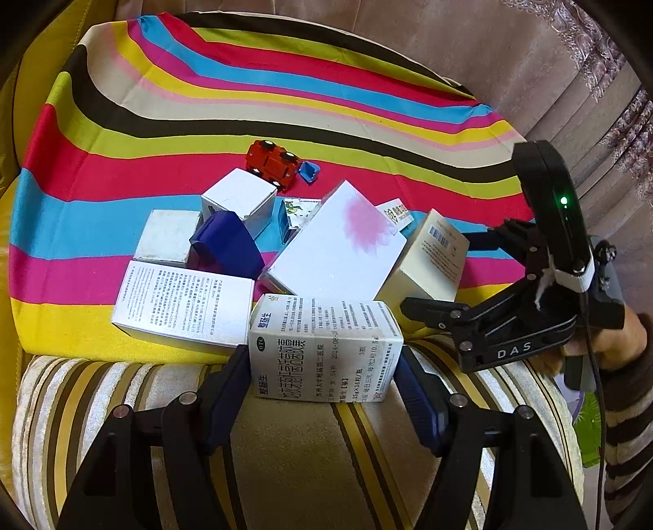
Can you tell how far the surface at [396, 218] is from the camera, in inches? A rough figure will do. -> Close to 8 inches.
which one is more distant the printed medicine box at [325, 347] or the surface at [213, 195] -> That's the surface at [213, 195].
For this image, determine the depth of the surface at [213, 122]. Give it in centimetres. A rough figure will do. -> Roughly 25 centimetres from the viewpoint.
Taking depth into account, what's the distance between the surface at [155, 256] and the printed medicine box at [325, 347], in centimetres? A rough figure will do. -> 11 centimetres or so.
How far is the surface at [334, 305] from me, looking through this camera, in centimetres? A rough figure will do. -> The depth is 12 centimetres.
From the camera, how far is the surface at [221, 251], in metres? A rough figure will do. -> That's 0.14 metres.
